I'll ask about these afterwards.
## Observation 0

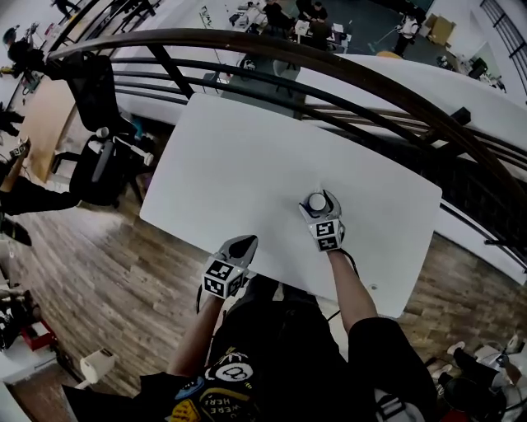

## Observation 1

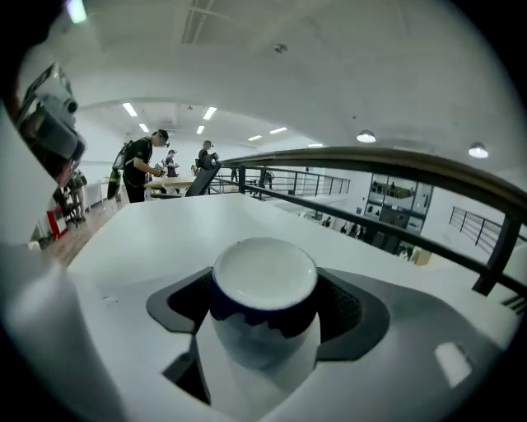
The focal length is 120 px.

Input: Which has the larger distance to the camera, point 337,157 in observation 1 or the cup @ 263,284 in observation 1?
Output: That's point 337,157 in observation 1.
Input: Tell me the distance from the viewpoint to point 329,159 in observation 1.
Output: The camera is 412 millimetres from point 329,159 in observation 1.
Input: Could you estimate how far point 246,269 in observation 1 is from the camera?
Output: The camera is 77 millimetres from point 246,269 in observation 1.
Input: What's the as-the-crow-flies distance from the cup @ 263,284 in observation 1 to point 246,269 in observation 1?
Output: Around 15 millimetres, point to point.
